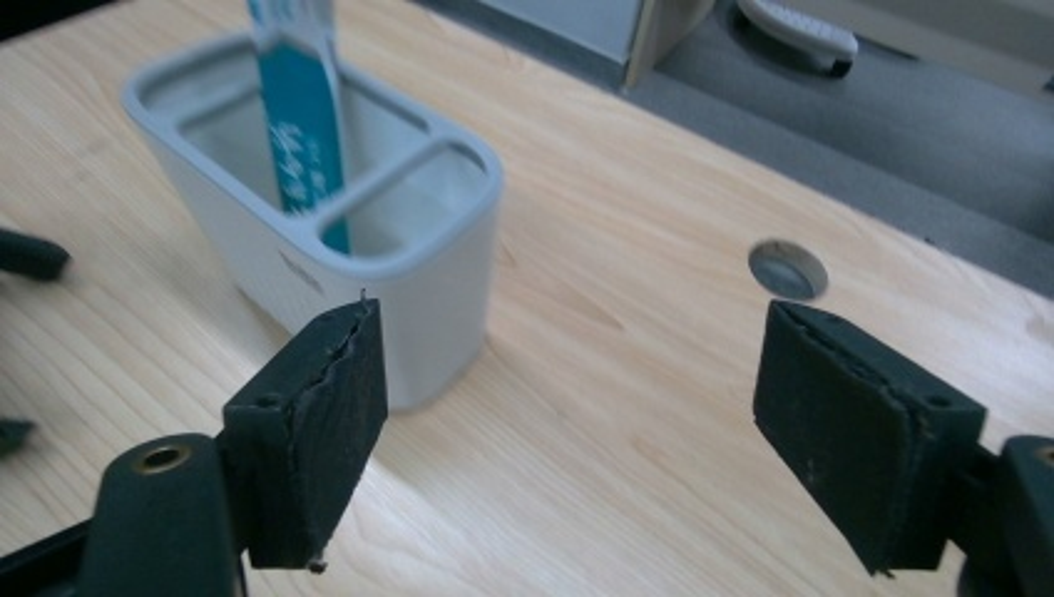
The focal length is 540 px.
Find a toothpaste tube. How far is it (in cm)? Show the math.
Location: (304, 118)
Opposite edges: (263, 107), (337, 101)
Size in the image = √((337 − 263)² + (107 − 101)²) = 74 px
Physical size ≈ 2.8 cm
Depth = focal length × physical size ÷ size in the image = 540 × 2.8 ÷ 74 = 20.4 cm
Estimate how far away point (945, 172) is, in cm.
137.8
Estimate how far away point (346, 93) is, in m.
0.232
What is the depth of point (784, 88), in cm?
154.3
